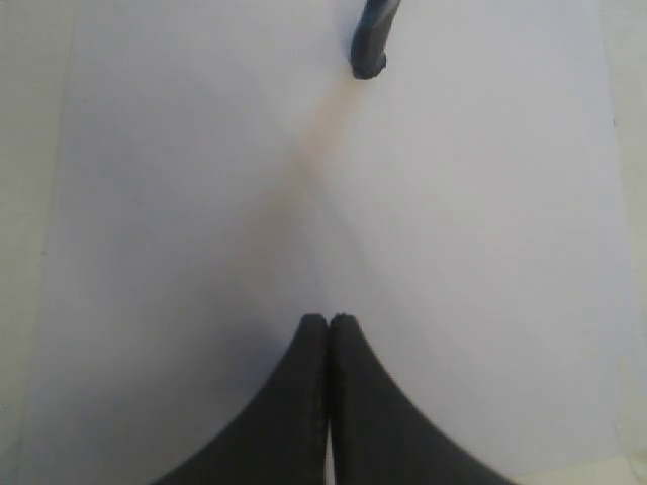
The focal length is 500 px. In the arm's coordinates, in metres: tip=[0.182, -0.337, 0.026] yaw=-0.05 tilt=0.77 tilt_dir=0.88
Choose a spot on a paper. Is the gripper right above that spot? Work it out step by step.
Paper: at (203, 203)
Going straight down, the gripper lands at: (290, 350)
Offset right in the picture ≈ -0.026 m
Offset up in the picture ≈ 0.039 m
Picture right, in the arm's axes = (cos(yaw), sin(yaw)) = (cos(-0.05), sin(-0.05)) = (0.999, -0.050)
Picture up, in the arm's axes = (-sin(yaw), cos(yaw)) = (0.050, 0.999)
Move = offset right × picture right + offset up × picture up = -0.026 × (0.999, -0.050) + 0.039 × (0.050, 0.999) = (-0.024, 0.040) m
New position = tip + move = (0.182, -0.337) + (-0.024, 0.040) = (0.158, -0.297) m
Distance to move = √((-0.024)² + 0.040²) = 0.047 m
Lined up (within 0.02 m)? 0.047 ≥ 0.02, so no
